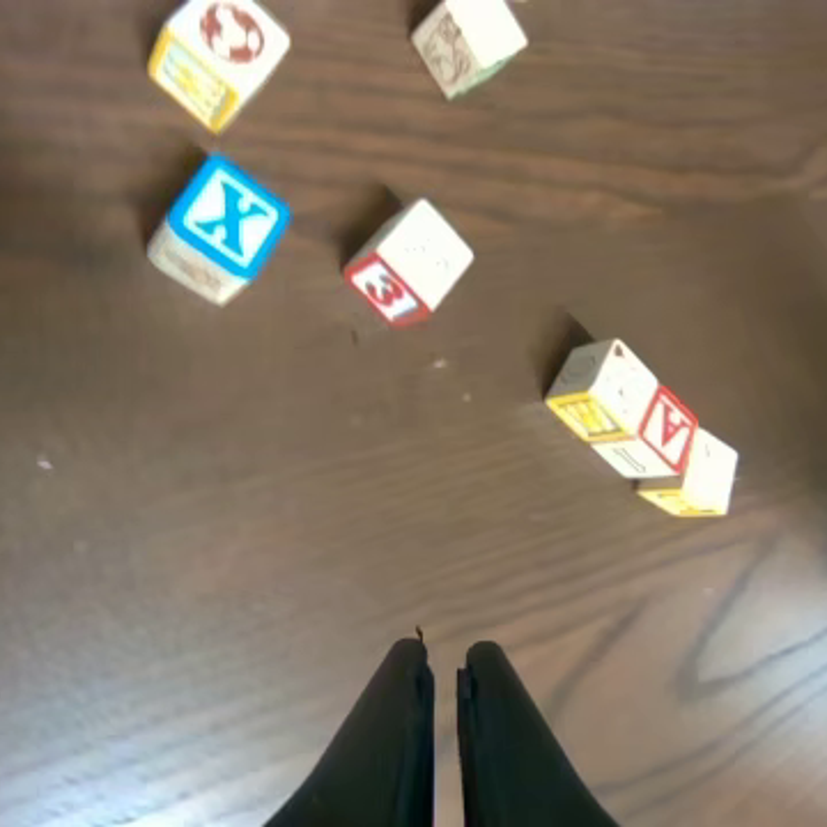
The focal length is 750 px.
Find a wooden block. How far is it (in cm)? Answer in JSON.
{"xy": [694, 495], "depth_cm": 32.9}
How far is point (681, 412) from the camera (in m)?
0.329
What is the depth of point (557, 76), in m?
0.358
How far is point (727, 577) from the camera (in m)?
0.379
